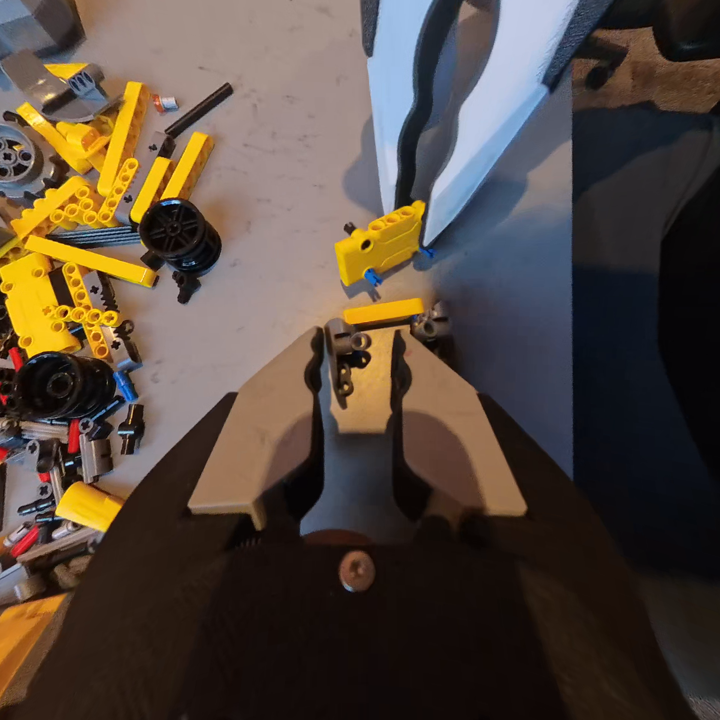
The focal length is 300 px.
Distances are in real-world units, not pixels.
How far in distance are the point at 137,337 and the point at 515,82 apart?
194 millimetres

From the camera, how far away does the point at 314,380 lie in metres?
0.108

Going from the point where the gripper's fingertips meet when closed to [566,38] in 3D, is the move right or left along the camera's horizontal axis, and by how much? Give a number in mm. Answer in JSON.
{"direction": "right", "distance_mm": 60}

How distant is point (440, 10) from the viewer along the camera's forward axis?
0.340 ft

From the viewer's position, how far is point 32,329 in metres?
0.152

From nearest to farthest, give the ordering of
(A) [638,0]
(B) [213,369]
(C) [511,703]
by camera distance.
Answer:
1. (C) [511,703]
2. (B) [213,369]
3. (A) [638,0]

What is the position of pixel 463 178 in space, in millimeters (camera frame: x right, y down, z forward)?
(40, -71, 118)

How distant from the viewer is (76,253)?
0.515 ft

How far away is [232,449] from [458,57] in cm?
24.4

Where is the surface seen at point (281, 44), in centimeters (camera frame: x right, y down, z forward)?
(-4.7, -19.1, 18.3)

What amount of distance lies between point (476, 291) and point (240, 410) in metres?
0.129

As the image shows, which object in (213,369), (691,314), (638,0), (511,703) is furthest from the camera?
(638,0)

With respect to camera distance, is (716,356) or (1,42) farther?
(716,356)

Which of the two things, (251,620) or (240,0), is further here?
(240,0)

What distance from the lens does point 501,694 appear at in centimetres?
3.8

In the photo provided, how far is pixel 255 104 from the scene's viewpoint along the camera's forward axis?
0.583 ft

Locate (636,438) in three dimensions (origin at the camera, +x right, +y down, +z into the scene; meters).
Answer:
(0.213, 0.060, 0.233)

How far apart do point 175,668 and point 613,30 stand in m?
1.589

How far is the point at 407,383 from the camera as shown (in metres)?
0.102

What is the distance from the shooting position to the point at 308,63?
181 mm

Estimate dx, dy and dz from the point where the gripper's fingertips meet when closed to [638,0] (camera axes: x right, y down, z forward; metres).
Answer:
(0.233, -0.284, 0.100)

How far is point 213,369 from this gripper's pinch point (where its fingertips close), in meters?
0.078

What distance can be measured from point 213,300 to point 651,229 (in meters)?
0.342

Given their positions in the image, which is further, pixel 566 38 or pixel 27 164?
pixel 27 164

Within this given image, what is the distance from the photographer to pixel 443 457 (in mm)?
74

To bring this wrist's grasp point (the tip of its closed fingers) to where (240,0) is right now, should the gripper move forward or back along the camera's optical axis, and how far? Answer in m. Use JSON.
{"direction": "forward", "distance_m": 0.036}

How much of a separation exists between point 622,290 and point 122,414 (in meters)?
0.360
